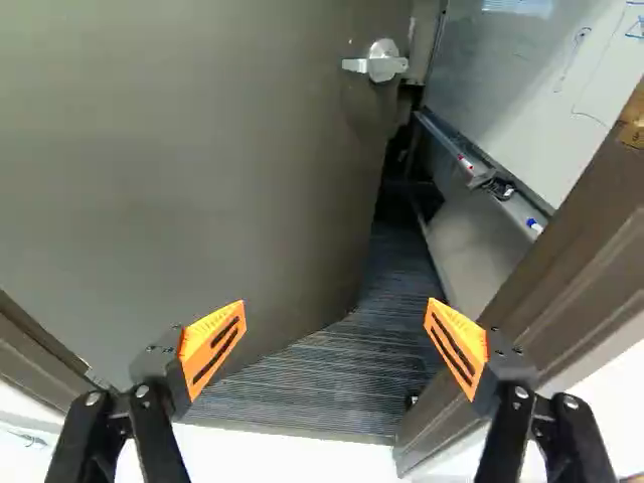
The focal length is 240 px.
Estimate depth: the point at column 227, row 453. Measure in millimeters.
809
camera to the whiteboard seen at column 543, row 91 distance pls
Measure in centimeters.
68.6
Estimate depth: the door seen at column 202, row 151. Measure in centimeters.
48.3
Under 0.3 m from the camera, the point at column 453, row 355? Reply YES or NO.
YES
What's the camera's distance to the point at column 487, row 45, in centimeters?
100.4
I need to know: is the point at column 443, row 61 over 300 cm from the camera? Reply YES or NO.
NO
